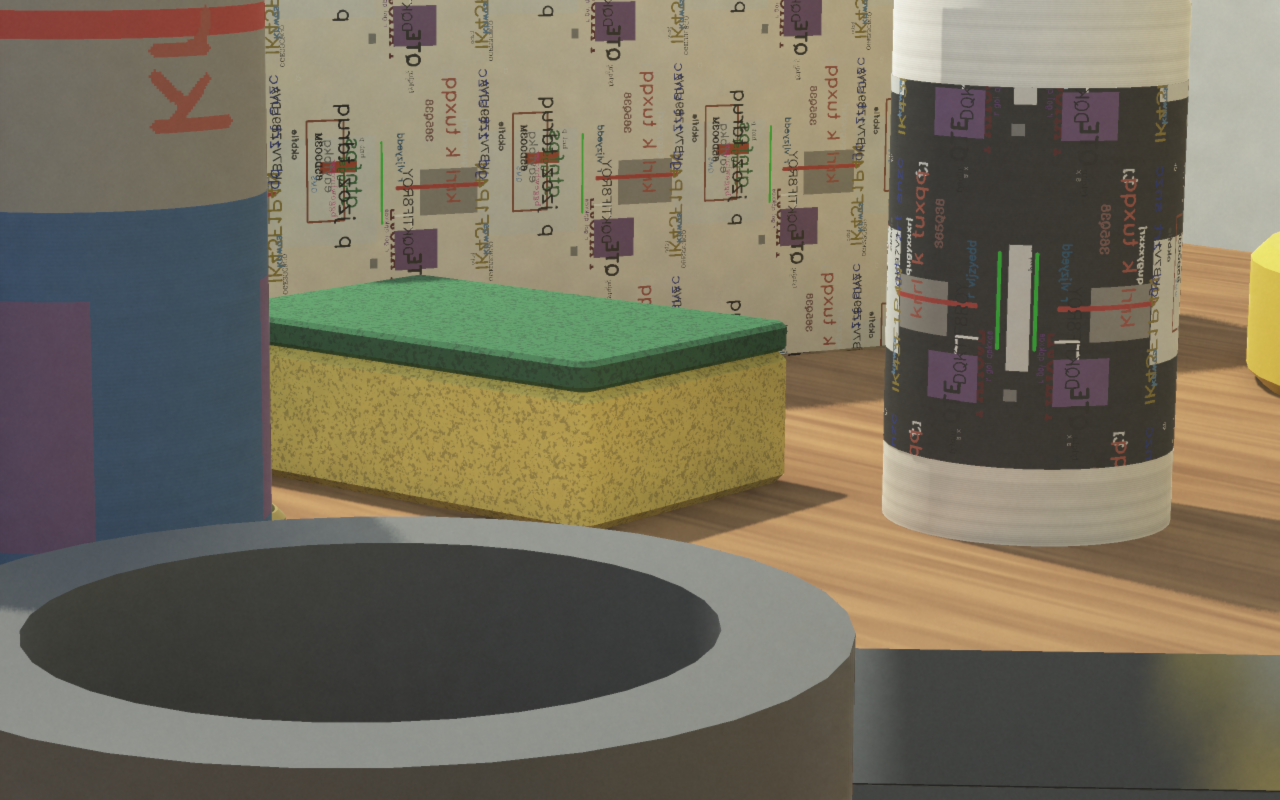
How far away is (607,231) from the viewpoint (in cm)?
75.5

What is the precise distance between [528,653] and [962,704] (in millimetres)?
98

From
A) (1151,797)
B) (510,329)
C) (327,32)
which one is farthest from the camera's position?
(327,32)

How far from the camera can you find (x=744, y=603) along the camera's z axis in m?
0.339

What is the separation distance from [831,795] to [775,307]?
47.2 cm

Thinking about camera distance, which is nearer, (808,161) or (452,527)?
(452,527)

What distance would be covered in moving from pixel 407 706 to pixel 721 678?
7.3cm

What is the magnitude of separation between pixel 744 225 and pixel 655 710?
1.584ft

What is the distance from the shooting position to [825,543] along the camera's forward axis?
0.578 meters

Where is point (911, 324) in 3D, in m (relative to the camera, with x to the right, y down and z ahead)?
(0.053, -0.015, 0.584)

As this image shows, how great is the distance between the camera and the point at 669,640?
0.350 metres

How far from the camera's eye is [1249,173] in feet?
11.765

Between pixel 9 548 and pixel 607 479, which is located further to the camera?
pixel 607 479

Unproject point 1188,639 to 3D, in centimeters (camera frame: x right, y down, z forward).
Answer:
(9.3, 4.1, 51.1)

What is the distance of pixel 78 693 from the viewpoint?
0.302 meters

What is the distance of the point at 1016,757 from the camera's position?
16.40 inches

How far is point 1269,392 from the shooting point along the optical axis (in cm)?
74.1

